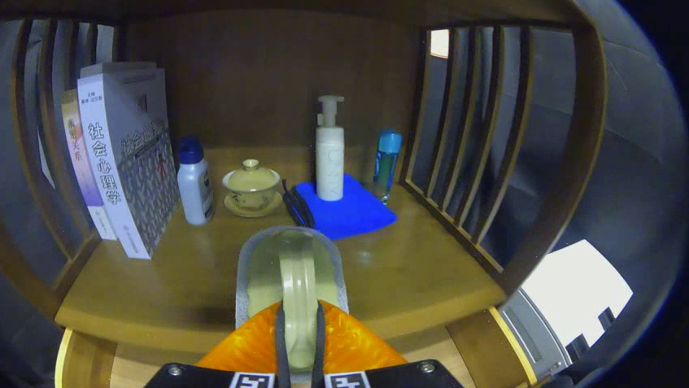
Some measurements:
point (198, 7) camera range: 25.1 cm.
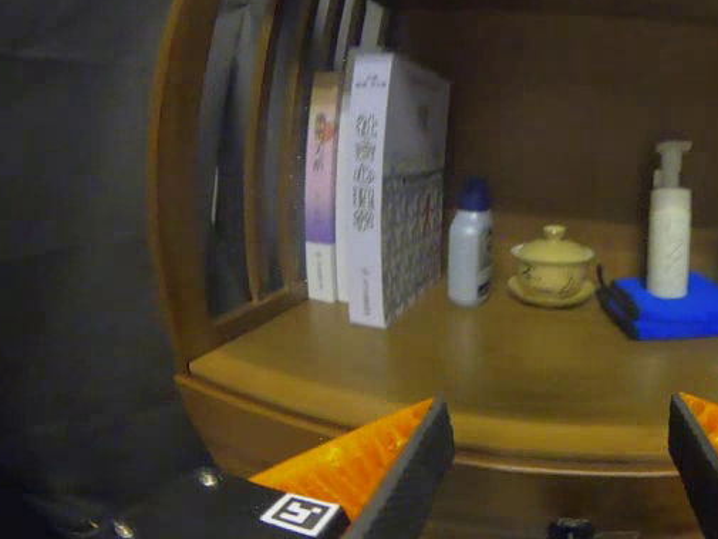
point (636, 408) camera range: 24.2 cm.
